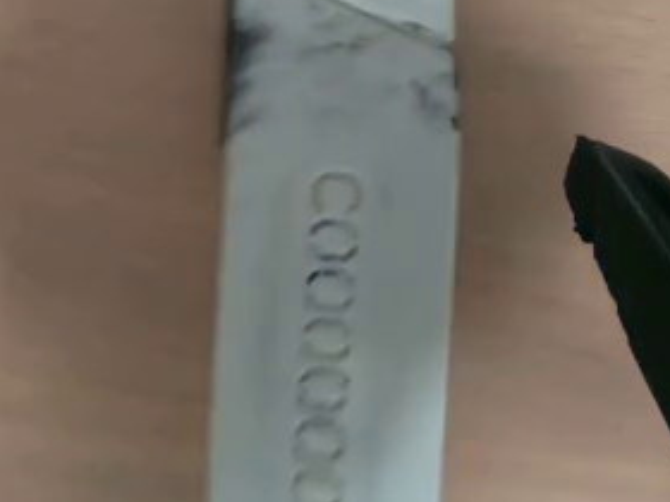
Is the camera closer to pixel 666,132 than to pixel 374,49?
No
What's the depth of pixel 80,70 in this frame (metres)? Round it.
Approx. 0.16 meters
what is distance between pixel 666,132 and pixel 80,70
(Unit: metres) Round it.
Approx. 0.12 meters
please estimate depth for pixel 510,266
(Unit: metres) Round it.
Approx. 0.17 meters
